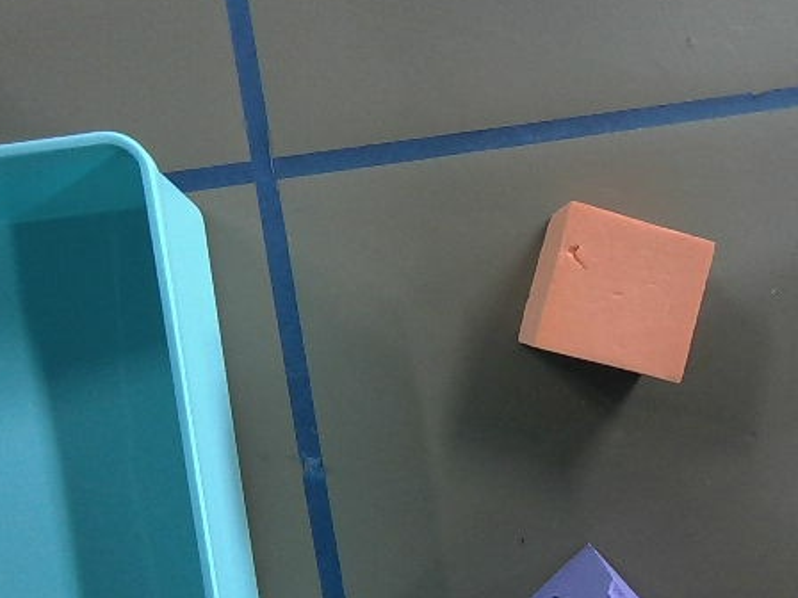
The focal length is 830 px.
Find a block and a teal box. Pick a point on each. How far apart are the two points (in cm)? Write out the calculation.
Block: at (617, 282), depth ≈ 33.4 cm
Teal box: at (98, 579), depth ≈ 36.0 cm
Offset in the image plane ≈ 25.7 cm
Depth offset = 36.0 - 33.4 = 2.6 cm
Straight-line distance = √(offset in the image plane² + depth offset²) = √(25.7² + 2.6²) = 25.8 cm
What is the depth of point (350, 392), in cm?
37.7
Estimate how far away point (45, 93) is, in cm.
36.2
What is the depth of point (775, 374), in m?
0.403
